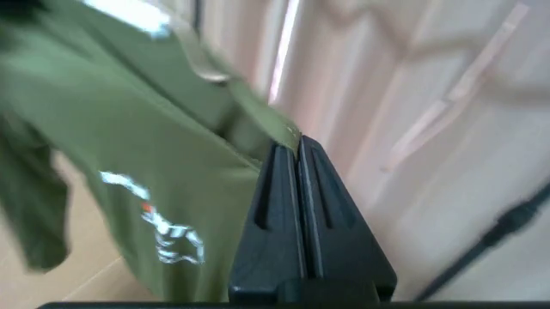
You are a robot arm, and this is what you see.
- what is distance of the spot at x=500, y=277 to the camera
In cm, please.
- About 71cm.
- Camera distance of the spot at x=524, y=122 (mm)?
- About 492mm.
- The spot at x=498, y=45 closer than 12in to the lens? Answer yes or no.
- No.
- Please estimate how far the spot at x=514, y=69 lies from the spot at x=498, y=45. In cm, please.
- About 5cm.
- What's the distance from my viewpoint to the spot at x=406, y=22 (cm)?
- About 50cm.
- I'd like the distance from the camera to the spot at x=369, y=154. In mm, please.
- About 706mm.
